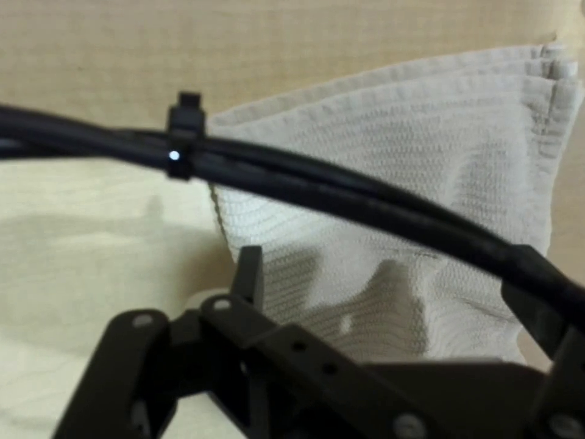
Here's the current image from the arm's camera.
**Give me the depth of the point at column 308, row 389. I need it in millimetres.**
81 millimetres

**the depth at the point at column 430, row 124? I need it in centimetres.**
20.7 centimetres

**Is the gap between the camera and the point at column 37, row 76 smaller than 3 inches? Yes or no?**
No

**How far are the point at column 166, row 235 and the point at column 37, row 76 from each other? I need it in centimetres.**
8.4 centimetres

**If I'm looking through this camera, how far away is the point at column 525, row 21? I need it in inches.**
8.1 inches

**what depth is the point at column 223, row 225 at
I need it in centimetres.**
21.4 centimetres

